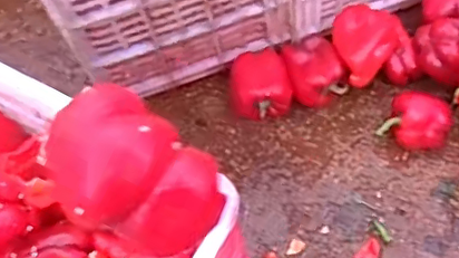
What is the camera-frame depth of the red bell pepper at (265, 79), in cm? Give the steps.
Edges: (263, 49), (263, 119)
Actual span across the line of sight ≈ 10.2 cm
Span in pixels = 119 - 49 = 70 px
Focal length ≈ 620 px
Distance from the camera = focal length * actual span / span in pixels = 620 * 10.2 / 70 = 90.3 cm
